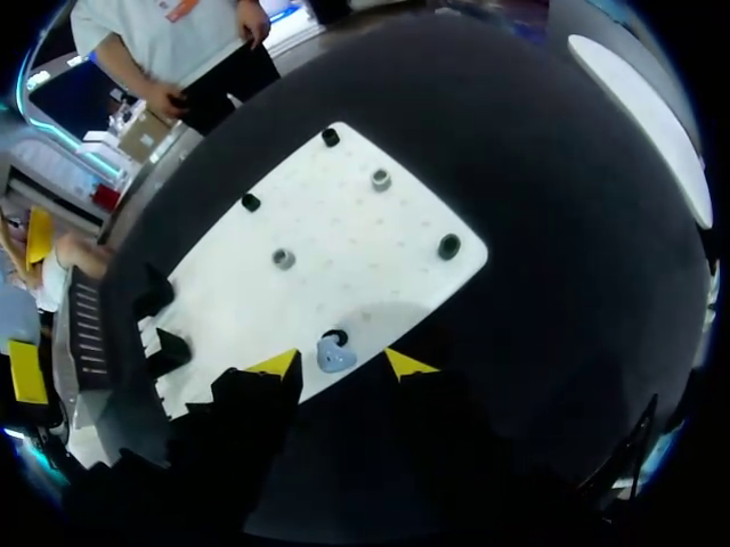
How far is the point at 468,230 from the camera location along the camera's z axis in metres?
0.129

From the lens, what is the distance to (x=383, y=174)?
5.73 inches

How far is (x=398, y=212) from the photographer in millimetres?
143

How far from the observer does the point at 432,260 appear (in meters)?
0.130

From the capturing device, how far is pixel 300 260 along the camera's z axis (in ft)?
0.497

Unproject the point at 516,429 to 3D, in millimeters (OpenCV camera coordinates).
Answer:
(97, 96, 92)

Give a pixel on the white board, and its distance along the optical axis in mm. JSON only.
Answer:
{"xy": [343, 228], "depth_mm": 149}

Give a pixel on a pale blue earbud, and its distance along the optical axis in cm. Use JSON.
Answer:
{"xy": [337, 359], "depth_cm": 10.0}

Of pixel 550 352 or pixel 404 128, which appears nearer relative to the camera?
pixel 550 352

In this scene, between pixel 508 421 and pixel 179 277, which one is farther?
pixel 179 277

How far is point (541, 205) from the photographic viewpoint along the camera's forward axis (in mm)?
123

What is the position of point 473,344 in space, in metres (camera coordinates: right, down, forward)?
(0.067, 0.043, 0.116)

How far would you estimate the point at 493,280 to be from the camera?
4.79 inches

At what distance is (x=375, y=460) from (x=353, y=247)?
0.437 feet

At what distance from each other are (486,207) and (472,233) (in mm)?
24

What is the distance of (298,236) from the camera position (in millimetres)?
157

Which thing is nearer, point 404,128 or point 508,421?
point 508,421

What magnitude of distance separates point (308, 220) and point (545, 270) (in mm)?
158

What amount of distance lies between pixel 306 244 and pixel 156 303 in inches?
6.07
